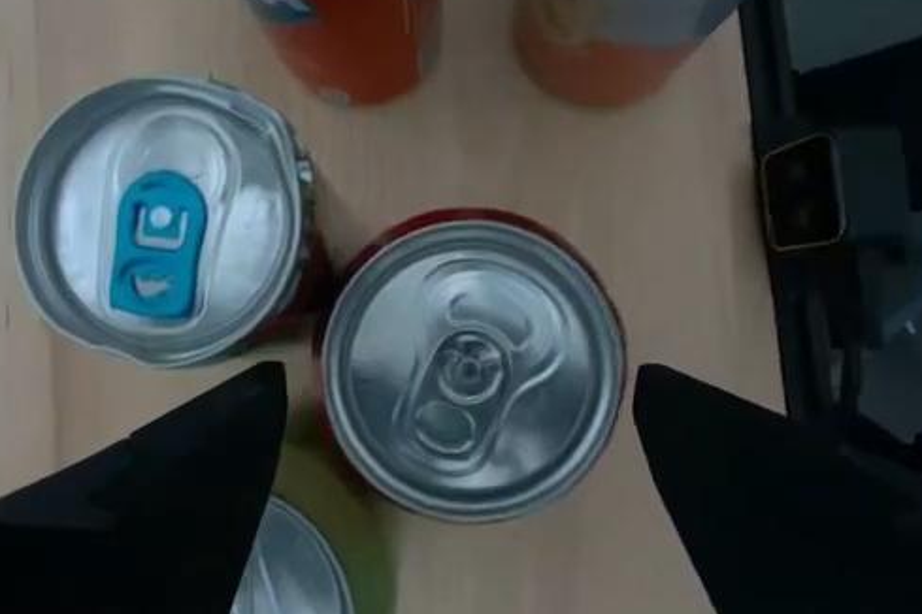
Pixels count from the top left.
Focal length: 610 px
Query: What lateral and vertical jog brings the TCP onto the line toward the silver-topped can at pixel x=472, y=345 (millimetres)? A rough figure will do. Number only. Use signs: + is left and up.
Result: [-1, 6]
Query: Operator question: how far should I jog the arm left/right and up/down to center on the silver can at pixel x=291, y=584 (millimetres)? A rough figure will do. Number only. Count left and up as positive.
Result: [32, -35]
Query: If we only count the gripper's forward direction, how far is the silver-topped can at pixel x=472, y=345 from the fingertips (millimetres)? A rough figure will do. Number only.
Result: 7
